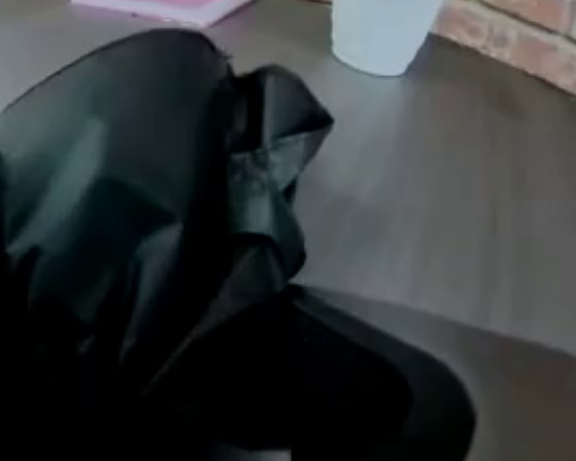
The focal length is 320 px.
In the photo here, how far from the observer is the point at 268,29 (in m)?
0.329

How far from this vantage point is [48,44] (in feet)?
0.757

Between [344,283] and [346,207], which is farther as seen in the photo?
[346,207]

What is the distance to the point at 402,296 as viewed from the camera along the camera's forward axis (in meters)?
0.167

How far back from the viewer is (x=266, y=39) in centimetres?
30.8

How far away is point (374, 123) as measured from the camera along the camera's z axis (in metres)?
0.247

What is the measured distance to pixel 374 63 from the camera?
289mm

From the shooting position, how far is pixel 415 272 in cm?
17.7

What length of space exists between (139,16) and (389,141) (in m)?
0.314

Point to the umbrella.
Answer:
(108, 184)

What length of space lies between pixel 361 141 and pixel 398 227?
70 millimetres

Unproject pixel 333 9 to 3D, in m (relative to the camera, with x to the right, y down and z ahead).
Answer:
(0.058, -0.196, 0.274)

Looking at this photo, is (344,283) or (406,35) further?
(406,35)

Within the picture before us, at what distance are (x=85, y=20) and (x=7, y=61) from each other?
12.7cm

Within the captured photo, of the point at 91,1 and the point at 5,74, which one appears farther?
the point at 91,1

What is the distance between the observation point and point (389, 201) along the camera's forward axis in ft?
0.661

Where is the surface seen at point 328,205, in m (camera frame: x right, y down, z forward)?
(0.022, -0.013, 0.189)

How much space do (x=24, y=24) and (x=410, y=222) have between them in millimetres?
451
